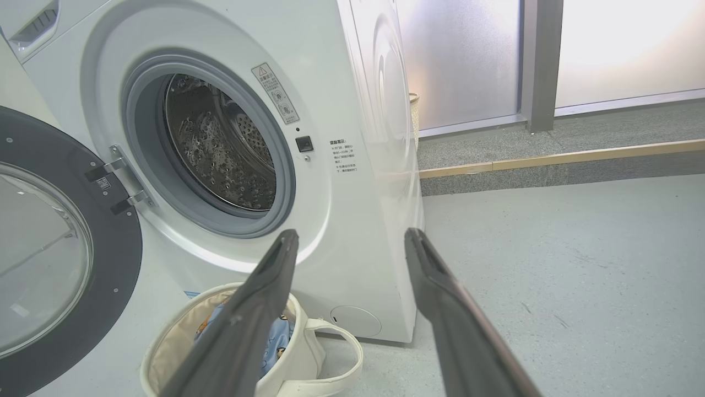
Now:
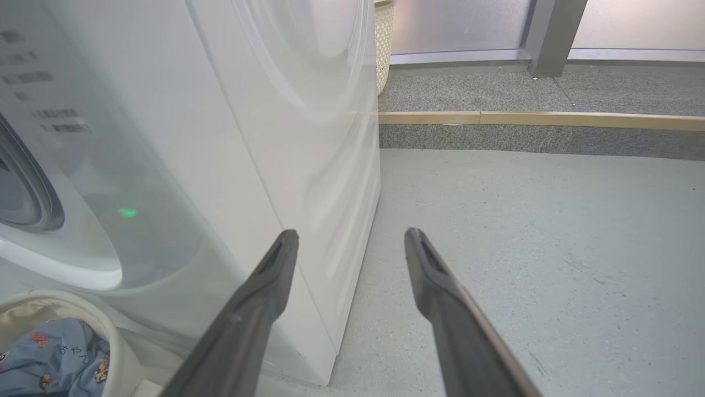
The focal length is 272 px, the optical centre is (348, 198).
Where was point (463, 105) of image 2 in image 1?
[479, 158]
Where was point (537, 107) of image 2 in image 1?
[535, 153]
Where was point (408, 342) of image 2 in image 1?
hidden
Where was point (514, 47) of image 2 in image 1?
[512, 113]
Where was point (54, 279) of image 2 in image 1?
[245, 272]
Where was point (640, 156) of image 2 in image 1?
[630, 178]
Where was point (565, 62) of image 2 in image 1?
[554, 118]
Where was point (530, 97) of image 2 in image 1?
[529, 147]
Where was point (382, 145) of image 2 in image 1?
[422, 194]
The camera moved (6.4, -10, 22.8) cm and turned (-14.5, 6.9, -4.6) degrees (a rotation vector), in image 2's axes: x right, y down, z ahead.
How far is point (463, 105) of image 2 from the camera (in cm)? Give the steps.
In image 1: (479, 158)
Lens distortion: small
Corrected for the turn = (479, 158) rotated by (14.5, -6.9, 4.6) degrees = (453, 97)
Parallax in x = 453 − 463 = -10 px
Pixels from centre = 453 − 348 = 105 px
Depth = (focal length × move right − pixels from centre × move ahead) / parallax = (272 × 6.4 − 105 × 22.8) / (-10) = (1740.8 − 2394) / (-10) = -653.2 / (-10) = 65.3 cm
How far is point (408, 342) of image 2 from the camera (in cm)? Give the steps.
In image 1: hidden, so can't triangulate
Depth ≈ 39.8 cm
